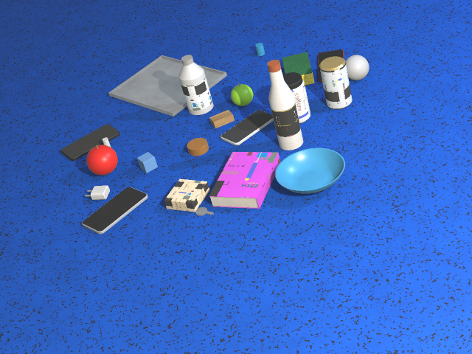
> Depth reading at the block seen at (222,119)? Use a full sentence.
Looking through the camera, the block seen at (222,119) is about 2.46m away.
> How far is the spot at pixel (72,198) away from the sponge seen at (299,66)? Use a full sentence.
The straight-line distance between the spot at pixel (72,198) and the sponge seen at (299,66) is 0.71m.
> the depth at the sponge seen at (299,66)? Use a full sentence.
The sponge seen at (299,66) sits 2.55m from the camera.
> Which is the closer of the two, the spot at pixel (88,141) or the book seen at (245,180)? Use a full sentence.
From the camera's viewpoint, the closer of the spot at pixel (88,141) and the book seen at (245,180) is the book seen at (245,180).
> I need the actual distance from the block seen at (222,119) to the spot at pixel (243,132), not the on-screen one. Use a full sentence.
Going straight from the block seen at (222,119) to the spot at pixel (243,132) covers 0.08m.
